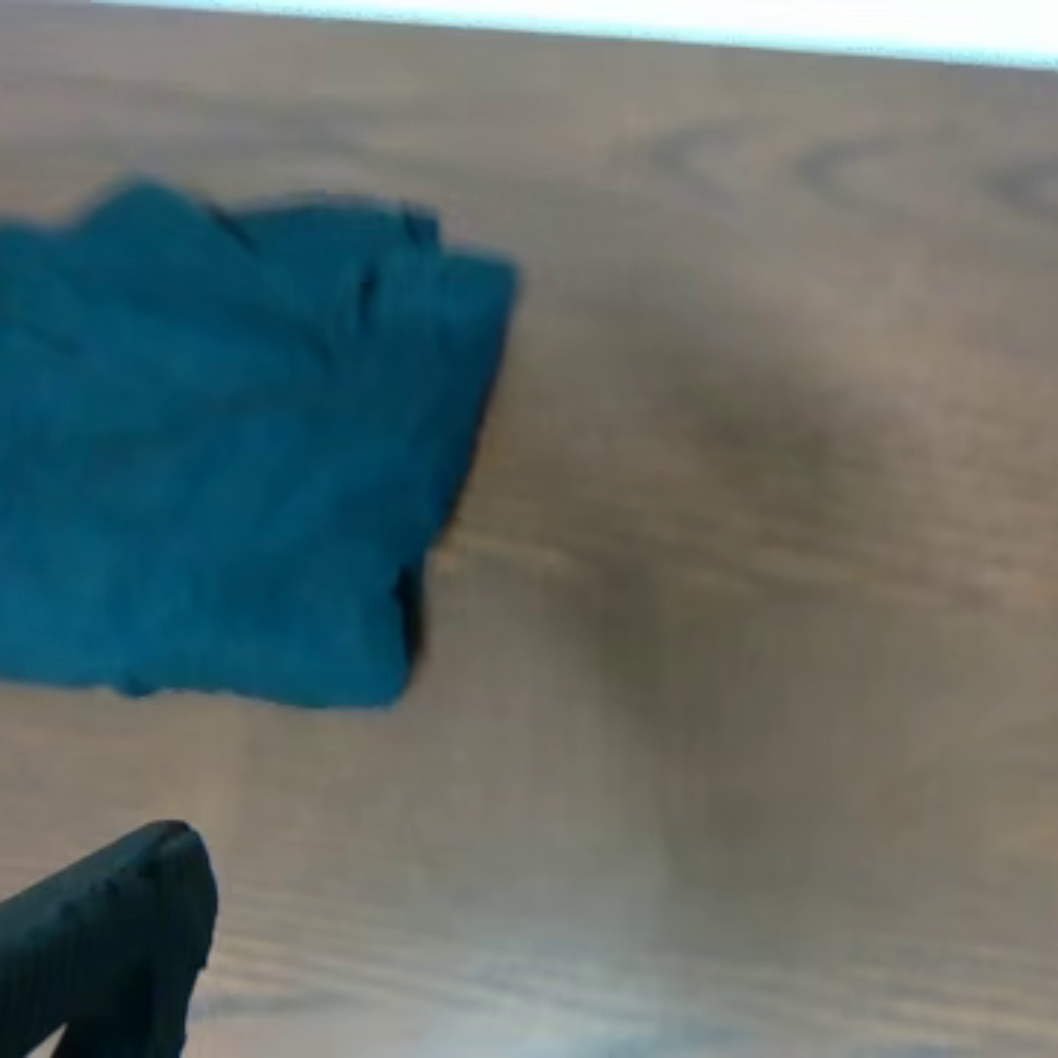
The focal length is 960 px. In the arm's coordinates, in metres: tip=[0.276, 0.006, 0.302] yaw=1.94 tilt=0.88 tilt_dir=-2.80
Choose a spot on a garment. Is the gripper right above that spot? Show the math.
Garment: at (121, 489)
Going straight down, the gripper lands at: (625, 934)
Gap right in the picture: about -0.217 m
Gap up in the picture: about 0.169 m
Picture right, in the arm's axes = (cos(yaw), sin(yaw)) = (cos(1.94), sin(1.94)) = (-0.361, 0.933)
Picture up, in the arm's axes = (-sin(yaw), cos(yaw)) = (-0.933, -0.361)
Move = gap right * picture right + gap up * picture up = -0.217 * (-0.361, 0.933) + 0.169 * (-0.933, -0.361) = (-0.079, -0.263) m
New position = tip + move = (0.276, 0.006) + (-0.079, -0.263) = (0.197, -0.257) m
Length of the move = sqrt((-0.079)^2 + (-0.263)^2) = 0.275 m
Lined up (within 0.02 m)? 0.275 >= 0.02, so no
